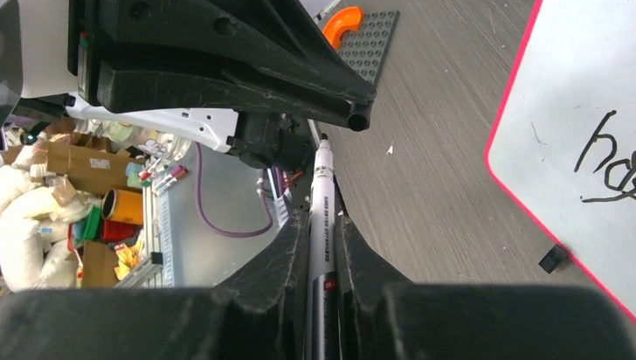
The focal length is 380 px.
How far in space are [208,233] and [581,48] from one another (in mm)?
707

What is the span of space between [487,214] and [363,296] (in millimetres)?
391

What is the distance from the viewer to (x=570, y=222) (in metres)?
0.320

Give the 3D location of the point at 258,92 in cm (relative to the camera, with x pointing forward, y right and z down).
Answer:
(18.0, -2.8, -4.2)

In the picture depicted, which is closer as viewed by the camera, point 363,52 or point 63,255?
point 363,52

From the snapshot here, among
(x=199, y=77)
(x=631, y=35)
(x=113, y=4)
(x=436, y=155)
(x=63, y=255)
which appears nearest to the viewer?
(x=113, y=4)

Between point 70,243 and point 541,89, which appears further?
point 70,243

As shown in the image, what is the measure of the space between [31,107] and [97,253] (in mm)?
2506

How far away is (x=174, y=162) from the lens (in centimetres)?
95.6

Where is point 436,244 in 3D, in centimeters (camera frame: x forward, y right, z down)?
(44.9, 14.2, 7.7)

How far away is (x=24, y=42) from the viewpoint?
0.140m

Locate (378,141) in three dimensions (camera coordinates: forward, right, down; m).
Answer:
(0.542, 0.088, -0.056)

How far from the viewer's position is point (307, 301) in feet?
0.353

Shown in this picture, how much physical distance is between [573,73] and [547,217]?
140 mm

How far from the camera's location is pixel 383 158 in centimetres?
53.0

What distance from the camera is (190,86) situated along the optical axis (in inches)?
6.67

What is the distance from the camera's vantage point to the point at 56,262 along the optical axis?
103.09 inches

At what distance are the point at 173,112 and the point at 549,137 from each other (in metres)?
0.417

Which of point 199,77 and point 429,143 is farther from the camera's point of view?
point 429,143

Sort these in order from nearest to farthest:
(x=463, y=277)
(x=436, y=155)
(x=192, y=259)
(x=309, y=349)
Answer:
(x=309, y=349) → (x=463, y=277) → (x=436, y=155) → (x=192, y=259)

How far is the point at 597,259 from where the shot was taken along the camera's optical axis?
0.307 meters

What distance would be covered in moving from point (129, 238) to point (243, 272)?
3.000 meters

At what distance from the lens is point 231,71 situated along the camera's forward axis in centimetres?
17.7
